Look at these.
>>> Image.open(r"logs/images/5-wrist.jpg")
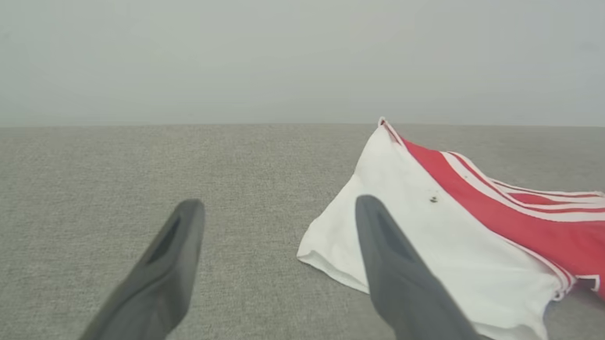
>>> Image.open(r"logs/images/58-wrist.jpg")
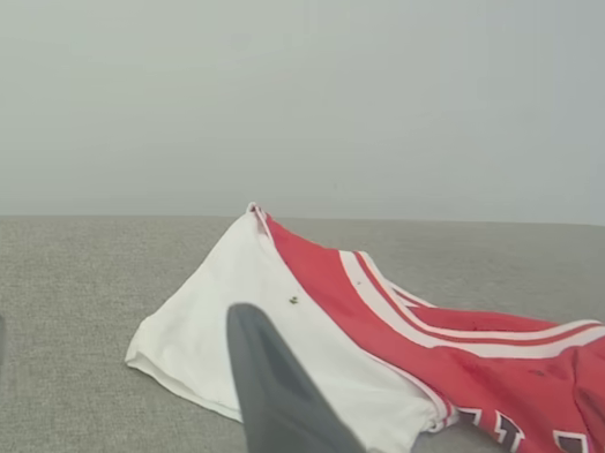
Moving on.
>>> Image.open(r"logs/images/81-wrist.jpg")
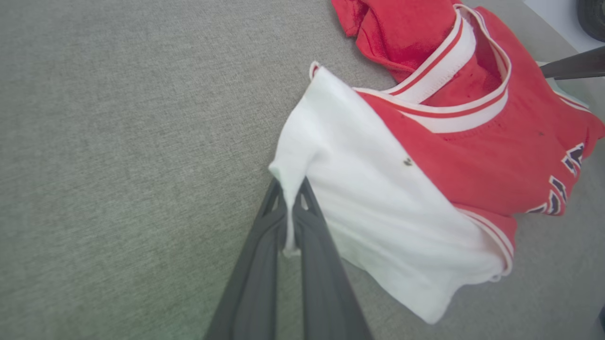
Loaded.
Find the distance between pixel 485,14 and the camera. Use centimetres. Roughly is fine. 20 cm
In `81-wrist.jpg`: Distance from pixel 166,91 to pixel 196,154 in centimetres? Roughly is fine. 5 cm
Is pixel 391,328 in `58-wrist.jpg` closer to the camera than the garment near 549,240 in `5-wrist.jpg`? No
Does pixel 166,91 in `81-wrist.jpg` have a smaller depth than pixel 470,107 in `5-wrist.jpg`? Yes
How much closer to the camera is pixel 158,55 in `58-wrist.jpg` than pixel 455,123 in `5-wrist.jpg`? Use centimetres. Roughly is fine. 9 cm
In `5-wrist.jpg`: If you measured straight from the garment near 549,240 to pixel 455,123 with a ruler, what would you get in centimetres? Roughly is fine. 43 cm
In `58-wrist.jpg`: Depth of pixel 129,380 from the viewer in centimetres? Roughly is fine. 26 cm
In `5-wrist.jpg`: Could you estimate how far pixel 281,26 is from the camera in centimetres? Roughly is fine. 51 cm
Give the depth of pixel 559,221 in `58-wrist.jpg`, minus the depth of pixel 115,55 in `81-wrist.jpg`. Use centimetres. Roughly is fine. 75 cm
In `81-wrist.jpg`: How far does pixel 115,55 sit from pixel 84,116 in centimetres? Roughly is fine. 5 cm
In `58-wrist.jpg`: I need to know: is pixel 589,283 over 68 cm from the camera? No
